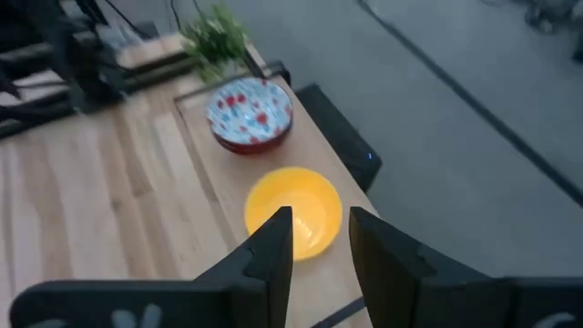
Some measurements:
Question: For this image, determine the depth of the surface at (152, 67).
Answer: That's 76 cm.

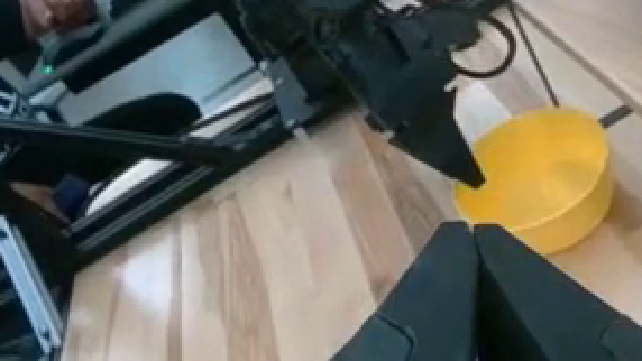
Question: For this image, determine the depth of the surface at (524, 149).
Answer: That's 55 cm.

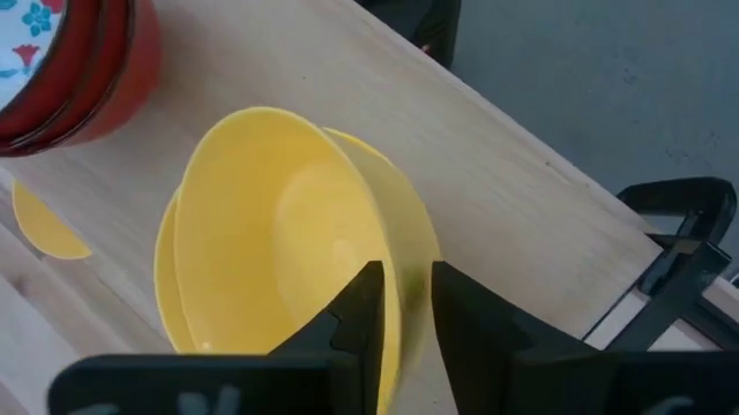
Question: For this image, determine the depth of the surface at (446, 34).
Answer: That's 82 cm.

